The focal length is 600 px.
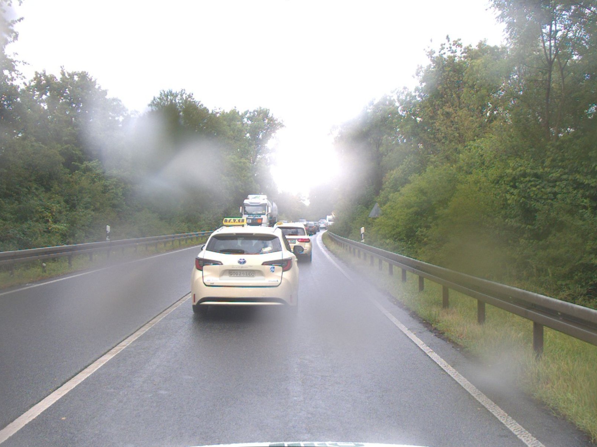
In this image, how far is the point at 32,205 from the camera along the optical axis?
22.8 m

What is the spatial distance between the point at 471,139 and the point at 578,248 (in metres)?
15.9

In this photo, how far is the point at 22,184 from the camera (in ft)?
81.4

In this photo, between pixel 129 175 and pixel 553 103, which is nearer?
pixel 553 103

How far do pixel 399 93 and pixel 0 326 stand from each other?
125 feet

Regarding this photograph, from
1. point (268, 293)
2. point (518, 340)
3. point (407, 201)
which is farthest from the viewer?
point (407, 201)

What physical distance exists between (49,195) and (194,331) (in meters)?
18.6

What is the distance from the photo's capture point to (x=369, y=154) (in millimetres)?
55507

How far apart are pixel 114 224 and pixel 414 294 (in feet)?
65.4

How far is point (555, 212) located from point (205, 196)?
5605 centimetres

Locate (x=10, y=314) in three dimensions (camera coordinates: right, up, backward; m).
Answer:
(-4.70, -1.43, -9.75)

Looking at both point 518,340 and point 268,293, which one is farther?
point 268,293

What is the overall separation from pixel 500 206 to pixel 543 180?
107 inches

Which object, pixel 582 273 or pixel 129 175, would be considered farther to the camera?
pixel 129 175

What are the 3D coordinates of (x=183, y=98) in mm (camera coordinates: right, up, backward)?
(-11135, 11535, -58003)

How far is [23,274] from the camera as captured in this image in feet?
55.5

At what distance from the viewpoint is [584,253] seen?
12.1 m

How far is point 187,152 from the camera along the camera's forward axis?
53.9 m

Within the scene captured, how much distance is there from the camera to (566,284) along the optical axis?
12.8m

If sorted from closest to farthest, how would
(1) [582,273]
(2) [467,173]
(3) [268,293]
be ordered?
(3) [268,293]
(1) [582,273]
(2) [467,173]

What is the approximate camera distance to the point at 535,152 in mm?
17358

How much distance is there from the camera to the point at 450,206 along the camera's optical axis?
67.6 ft

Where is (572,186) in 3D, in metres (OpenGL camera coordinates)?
(6.15, 0.79, -13.66)
